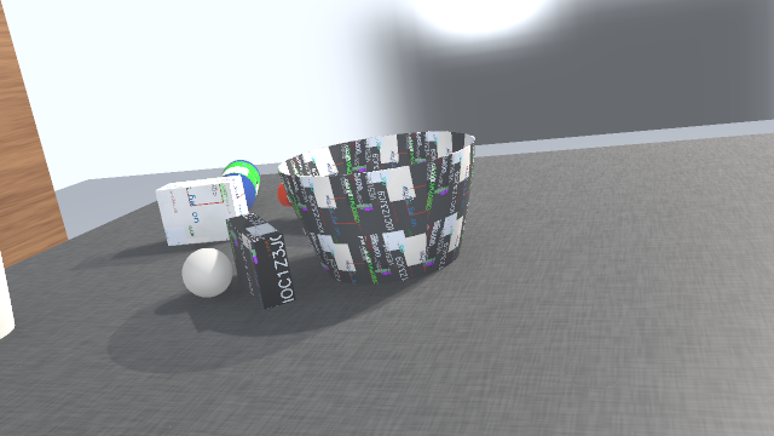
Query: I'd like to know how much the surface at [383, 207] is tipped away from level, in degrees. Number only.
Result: 77
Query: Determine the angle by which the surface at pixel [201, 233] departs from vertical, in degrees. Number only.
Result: 0
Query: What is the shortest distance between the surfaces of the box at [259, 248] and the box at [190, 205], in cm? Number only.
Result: 12.5
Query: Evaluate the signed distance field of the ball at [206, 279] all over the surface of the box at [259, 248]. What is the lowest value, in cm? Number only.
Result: 0.7
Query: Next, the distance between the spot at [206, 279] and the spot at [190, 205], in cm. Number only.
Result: 19.8
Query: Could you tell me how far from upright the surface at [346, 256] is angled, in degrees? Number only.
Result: 16
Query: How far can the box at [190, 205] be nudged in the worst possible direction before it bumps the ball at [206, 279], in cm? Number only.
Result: 14.1
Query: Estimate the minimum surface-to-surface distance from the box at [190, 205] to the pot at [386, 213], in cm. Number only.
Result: 12.7
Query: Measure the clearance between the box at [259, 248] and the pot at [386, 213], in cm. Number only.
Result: 2.3
